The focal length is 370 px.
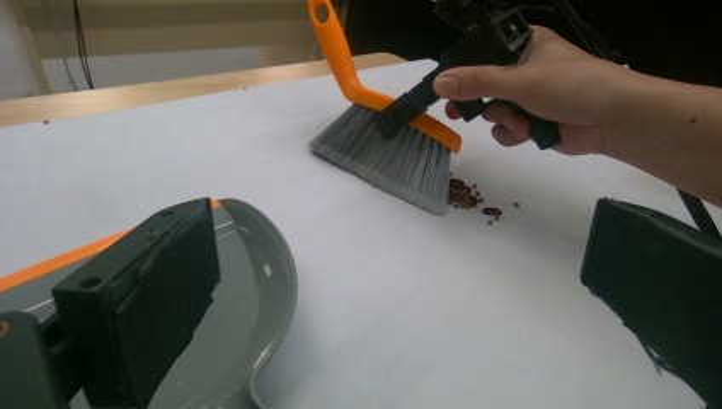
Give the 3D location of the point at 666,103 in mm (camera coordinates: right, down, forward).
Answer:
(197, -64, 234)

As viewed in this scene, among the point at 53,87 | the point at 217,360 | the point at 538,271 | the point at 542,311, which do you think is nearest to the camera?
the point at 217,360

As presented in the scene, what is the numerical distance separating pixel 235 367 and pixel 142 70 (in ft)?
5.027

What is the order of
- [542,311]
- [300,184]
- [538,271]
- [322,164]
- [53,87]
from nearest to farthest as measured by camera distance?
[542,311]
[538,271]
[300,184]
[322,164]
[53,87]

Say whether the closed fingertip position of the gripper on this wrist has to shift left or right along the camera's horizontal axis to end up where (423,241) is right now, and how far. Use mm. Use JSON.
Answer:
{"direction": "right", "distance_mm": 39}

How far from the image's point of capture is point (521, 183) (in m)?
0.388

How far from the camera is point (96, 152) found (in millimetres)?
302

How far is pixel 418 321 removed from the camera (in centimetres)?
22.7

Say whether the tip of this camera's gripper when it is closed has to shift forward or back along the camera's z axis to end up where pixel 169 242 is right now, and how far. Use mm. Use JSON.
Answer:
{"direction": "back", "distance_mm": 42}

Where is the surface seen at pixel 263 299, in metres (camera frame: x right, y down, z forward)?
(-0.055, 0.055, 0.211)

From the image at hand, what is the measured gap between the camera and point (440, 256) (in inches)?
10.89

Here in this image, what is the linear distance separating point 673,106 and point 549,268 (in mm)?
135

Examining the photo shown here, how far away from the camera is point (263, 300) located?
8.29 inches

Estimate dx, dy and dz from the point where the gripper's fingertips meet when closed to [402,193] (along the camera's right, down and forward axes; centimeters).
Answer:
(2.8, -1.5, 21.2)

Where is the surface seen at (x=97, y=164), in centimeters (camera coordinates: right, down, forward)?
(-20.8, -3.1, 29.1)

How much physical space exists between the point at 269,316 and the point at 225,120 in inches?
10.15

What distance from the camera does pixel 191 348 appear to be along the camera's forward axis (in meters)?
0.186

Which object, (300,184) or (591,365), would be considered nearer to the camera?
(591,365)

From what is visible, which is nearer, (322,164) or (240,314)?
(240,314)

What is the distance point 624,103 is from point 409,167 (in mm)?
161

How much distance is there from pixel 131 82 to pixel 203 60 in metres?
0.282

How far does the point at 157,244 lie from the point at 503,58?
0.867 feet

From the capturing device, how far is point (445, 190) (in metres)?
0.328

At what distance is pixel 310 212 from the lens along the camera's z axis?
0.291 metres

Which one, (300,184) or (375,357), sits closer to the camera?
(375,357)

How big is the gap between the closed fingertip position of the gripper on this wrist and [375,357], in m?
0.119

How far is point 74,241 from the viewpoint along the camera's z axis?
227mm
